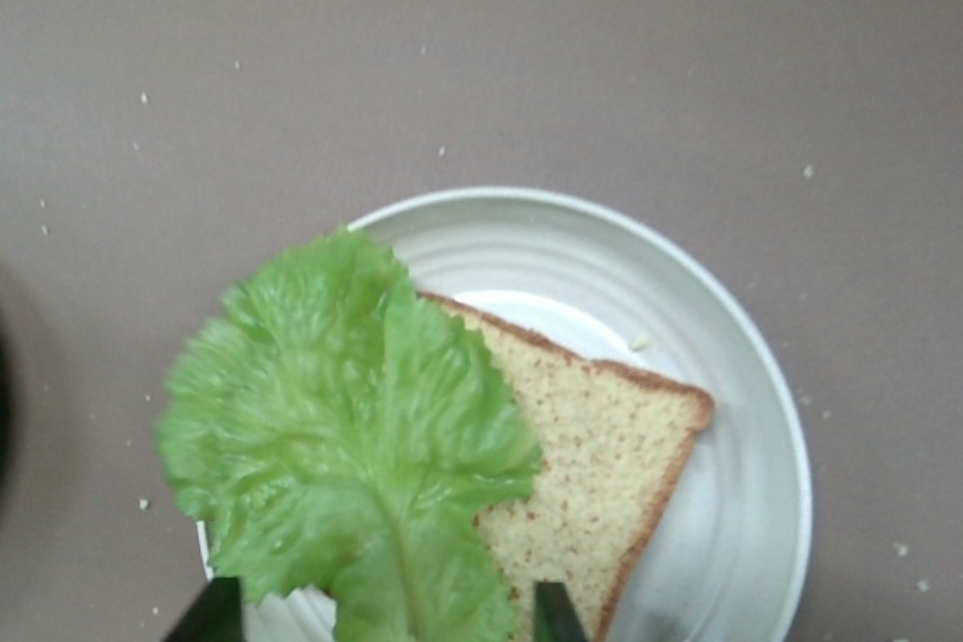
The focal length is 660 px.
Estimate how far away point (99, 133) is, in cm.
28.4
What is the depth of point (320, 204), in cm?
25.7
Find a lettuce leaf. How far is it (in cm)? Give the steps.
Position in the image: (338, 430)
Opposite edges: (224, 315), (509, 632)
Size in pixels = sqrt((509 - 224)^2 + (632 - 315)^2) = 426 px
Actual size: about 14.0 cm
Distance from the camera = focal length * actual size / size in pixels = 660 * 14.0 / 426 = 21.7 cm
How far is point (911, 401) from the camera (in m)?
0.209
